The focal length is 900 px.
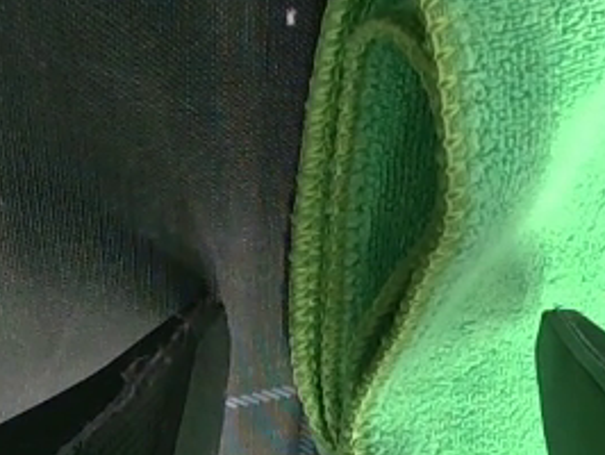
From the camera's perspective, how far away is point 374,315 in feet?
0.452

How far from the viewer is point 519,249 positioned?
0.138 metres

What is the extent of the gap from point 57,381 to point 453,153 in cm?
8.1

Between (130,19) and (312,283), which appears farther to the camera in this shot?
(312,283)

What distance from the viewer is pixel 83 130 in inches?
5.06

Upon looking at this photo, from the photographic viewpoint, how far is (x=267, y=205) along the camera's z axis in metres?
0.145

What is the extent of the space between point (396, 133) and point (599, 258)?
0.048 meters

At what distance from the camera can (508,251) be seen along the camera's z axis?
133mm

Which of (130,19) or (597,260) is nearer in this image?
(130,19)

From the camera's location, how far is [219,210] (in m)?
0.143

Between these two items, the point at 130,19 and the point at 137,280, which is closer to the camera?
the point at 130,19

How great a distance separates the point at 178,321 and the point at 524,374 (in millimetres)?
63

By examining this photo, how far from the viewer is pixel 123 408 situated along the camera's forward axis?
0.102 metres

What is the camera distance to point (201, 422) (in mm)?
137

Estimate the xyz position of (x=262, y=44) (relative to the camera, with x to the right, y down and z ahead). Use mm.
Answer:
(-5, -26, 129)

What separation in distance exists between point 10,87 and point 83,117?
10 millimetres

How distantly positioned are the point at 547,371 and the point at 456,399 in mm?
19

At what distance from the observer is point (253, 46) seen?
0.423 ft

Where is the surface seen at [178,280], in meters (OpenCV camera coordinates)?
(-0.020, 0.009, 0.148)

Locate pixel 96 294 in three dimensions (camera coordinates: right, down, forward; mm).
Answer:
(-32, 11, 145)

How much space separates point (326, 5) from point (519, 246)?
0.047 m
